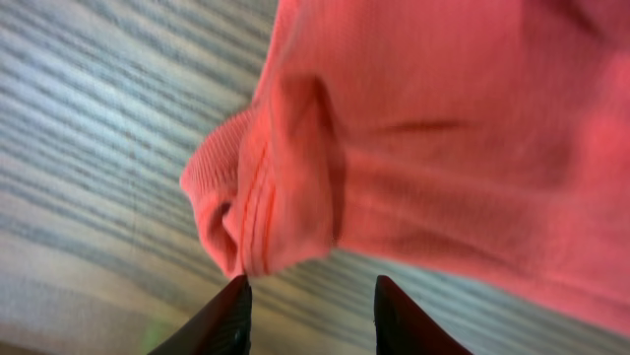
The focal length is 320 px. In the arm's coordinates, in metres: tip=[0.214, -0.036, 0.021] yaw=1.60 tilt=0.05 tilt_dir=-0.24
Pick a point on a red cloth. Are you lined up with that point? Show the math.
Red cloth: pixel (423, 149)
Spot straight below the gripper: (313, 233)
Error right in the picture ≈ 0.037 m
Error up in the picture ≈ 0.032 m
Picture right, in the arm's axes = (cos(yaw), sin(yaw)) = (cos(1.60), sin(1.60)) = (-0.029, 1.000)
Picture up, in the arm's axes = (-sin(yaw), cos(yaw)) = (-1.000, -0.029)
Move = error right × picture right + error up × picture up = 0.037 × (-0.029, 1.000) + 0.032 × (-1.000, -0.029) = (-0.033, 0.036) m
Goal = tip + move = (0.214, -0.036) + (-0.033, 0.036) = (0.181, 0.000) m
Distance to move = √((-0.033)² + 0.036²) = 0.049 m
Lined up (within 0.02 m)? 0.049 ≥ 0.02, so no
